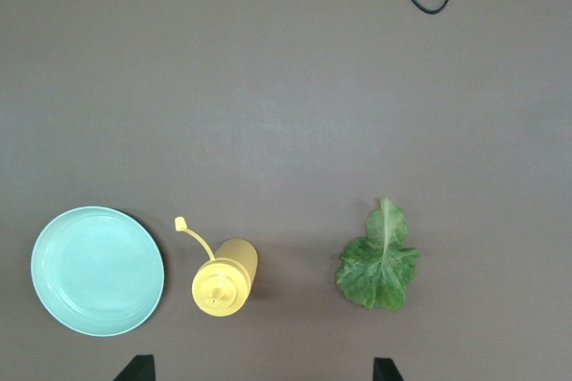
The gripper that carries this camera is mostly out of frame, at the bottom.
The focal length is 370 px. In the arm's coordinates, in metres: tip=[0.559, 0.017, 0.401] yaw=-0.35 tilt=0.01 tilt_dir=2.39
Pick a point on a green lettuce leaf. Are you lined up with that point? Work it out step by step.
Green lettuce leaf: at (376, 271)
Where the gripper would land: (285, 242)
Error right in the picture ≈ 0.135 m
Error up in the picture ≈ -0.043 m
Picture right, in the arm's axes = (cos(yaw), sin(yaw)) = (cos(-0.35), sin(-0.35)) = (0.939, -0.343)
Picture up, in the arm's axes = (-sin(yaw), cos(yaw)) = (0.343, 0.939)
Move = error right × picture right + error up × picture up = 0.135 × (0.939, -0.343) + (-0.043) × (0.343, 0.939) = (0.112, -0.087) m
Goal = tip + move = (0.559, 0.017) + (0.112, -0.087) = (0.671, -0.070) m
Length of the move = √(0.112² + (-0.087)²) = 0.142 m
Lined up (within 0.02 m)? 0.142 ≥ 0.02, so no
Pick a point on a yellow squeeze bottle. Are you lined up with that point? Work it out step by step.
Yellow squeeze bottle: at (223, 282)
Where the gripper would land: (285, 242)
Error right in the picture ≈ -0.063 m
Error up in the picture ≈ -0.019 m
Picture right, in the arm's axes = (cos(yaw), sin(yaw)) = (cos(-0.35), sin(-0.35)) = (0.939, -0.343)
Picture up, in the arm's axes = (-sin(yaw), cos(yaw)) = (0.343, 0.939)
Move = error right × picture right + error up × picture up = -0.063 × (0.939, -0.343) + (-0.019) × (0.343, 0.939) = (-0.066, 0.004) m
Goal = tip + move = (0.559, 0.017) + (-0.066, 0.004) = (0.493, 0.021) m
Length of the move = √((-0.066)² + 0.004²) = 0.066 m
Lined up (within 0.02 m)? 0.066 ≥ 0.02, so no
